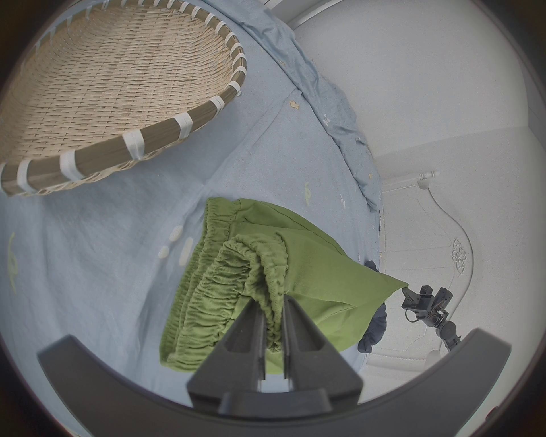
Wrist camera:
[INFO] the surface at x=313, y=219 depth estimate: 286 mm.
[INFO] lens-to-surface at x=323, y=103 distance: 399 mm.
[INFO] further back: the surface at x=380, y=193 or the surface at x=321, y=232: The surface at x=380, y=193.
[INFO] farther object (the surface at x=197, y=210 | the surface at x=161, y=239): The surface at x=197, y=210.
[INFO] estimated depth of the surface at x=349, y=163: 540 mm.
